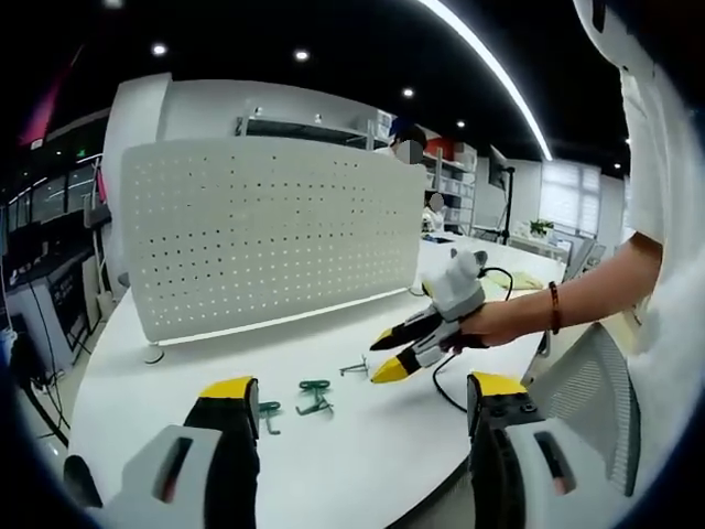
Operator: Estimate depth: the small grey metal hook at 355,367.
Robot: I'd estimate 35.8 cm.
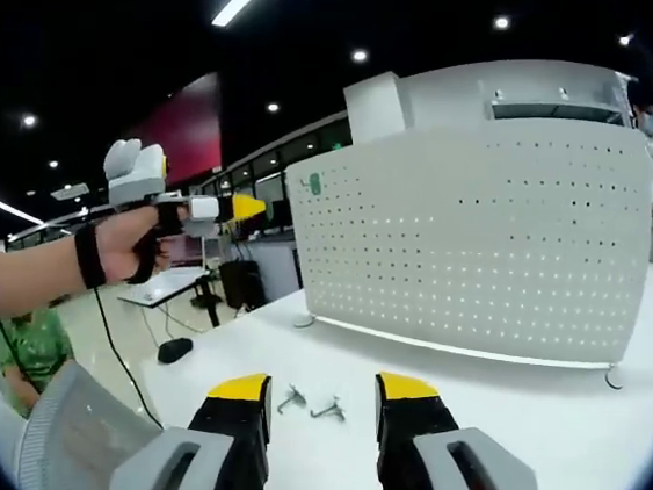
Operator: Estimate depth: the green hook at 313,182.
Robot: I'd estimate 50.1 cm.
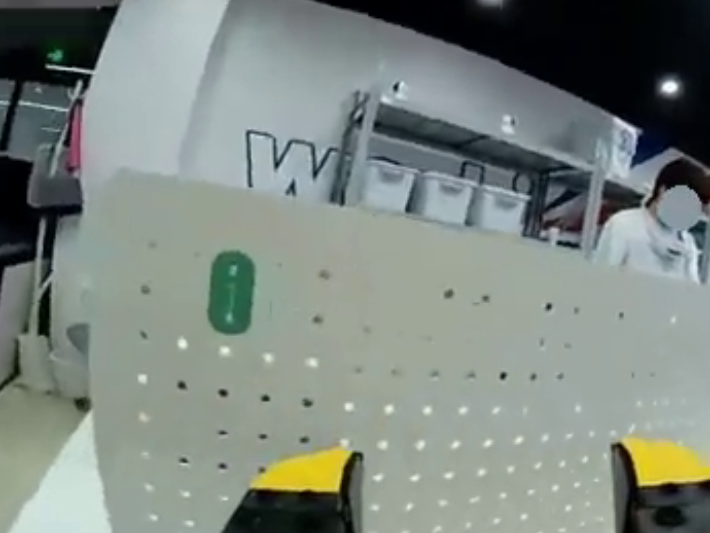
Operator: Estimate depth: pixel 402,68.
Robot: I'd estimate 272.8 cm.
